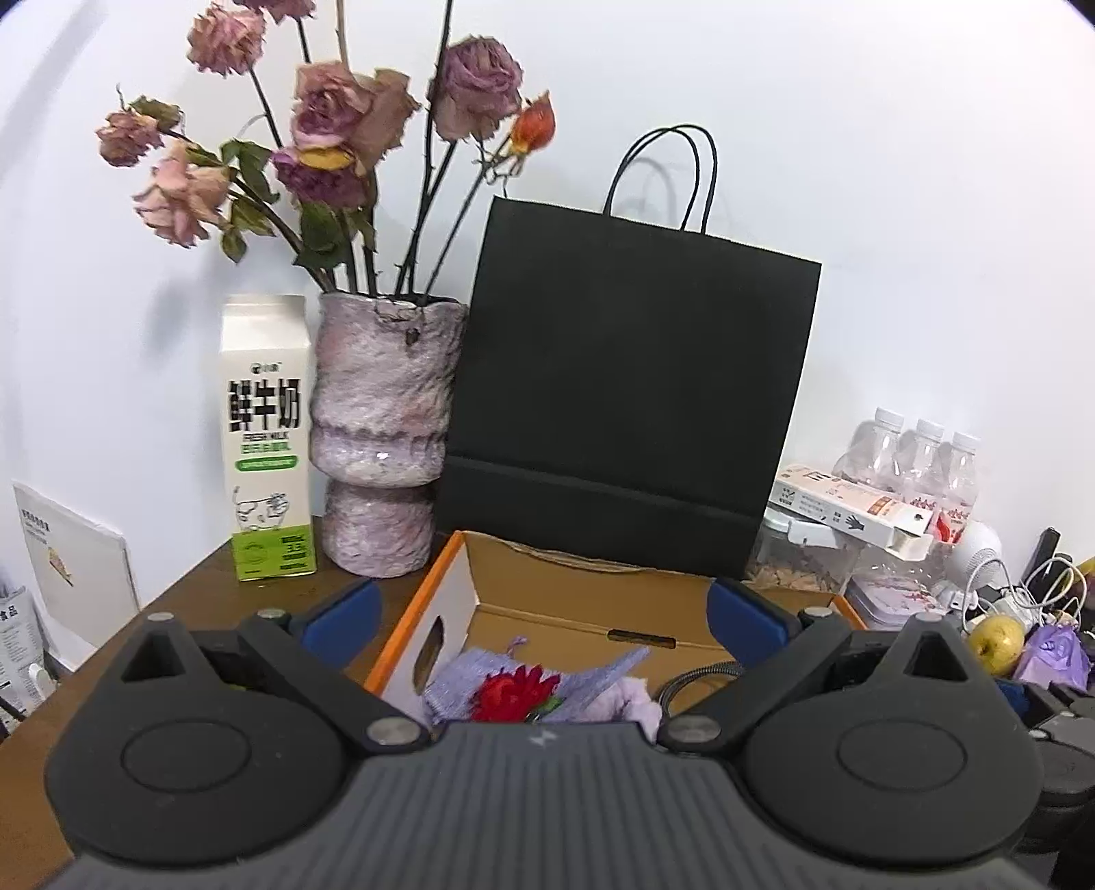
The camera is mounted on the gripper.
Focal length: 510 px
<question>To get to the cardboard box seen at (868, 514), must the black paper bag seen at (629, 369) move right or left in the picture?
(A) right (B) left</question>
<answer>A</answer>
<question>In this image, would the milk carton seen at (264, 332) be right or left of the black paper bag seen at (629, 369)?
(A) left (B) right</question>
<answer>A</answer>
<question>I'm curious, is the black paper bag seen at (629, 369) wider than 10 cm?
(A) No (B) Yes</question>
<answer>B</answer>
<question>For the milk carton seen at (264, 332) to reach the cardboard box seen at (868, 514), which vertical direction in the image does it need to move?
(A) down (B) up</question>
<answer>A</answer>
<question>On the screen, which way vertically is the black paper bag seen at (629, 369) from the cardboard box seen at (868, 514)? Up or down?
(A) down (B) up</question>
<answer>B</answer>
